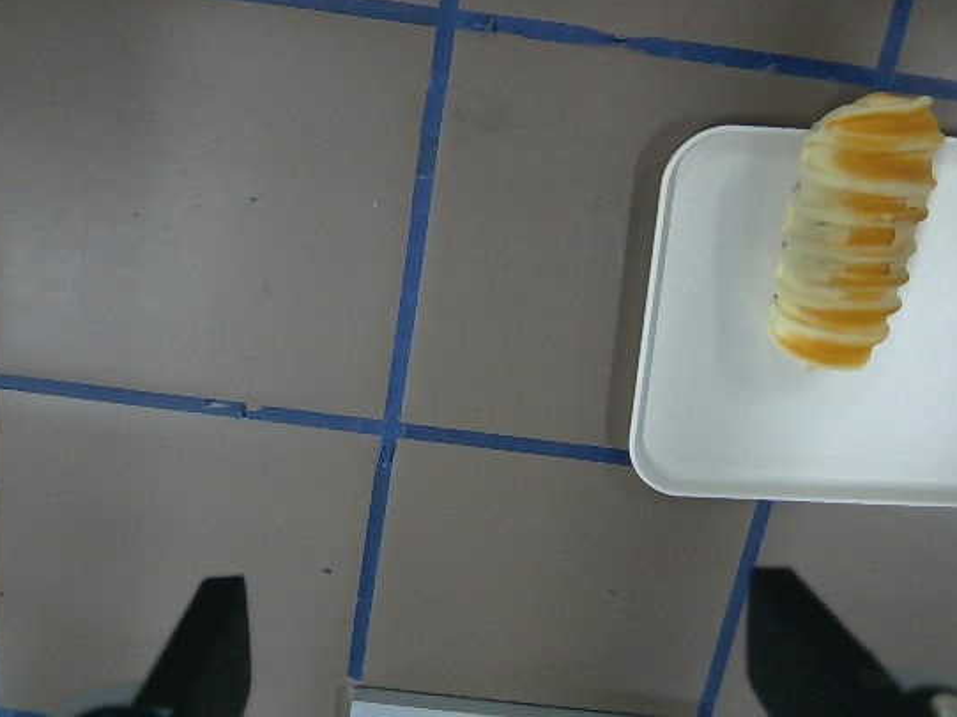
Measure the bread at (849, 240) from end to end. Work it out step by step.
Actual size ≈ 14.4 cm
Opposite edges: (819, 365), (885, 95)
Apparent size = √((885 - 819)² + (365 - 95)²) = 278 px
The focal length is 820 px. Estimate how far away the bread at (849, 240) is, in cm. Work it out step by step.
Distance = focal length · actual size / apparent size = 820 · 14.4 / 278 = 42.5 cm
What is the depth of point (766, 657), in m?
0.137
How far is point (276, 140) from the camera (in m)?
0.452
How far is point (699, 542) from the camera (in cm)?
52.2
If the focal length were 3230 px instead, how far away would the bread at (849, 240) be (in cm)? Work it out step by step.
Distance = focal length · actual size / apparent size = 3230 · 14.4 / 278 = 167.3 cm
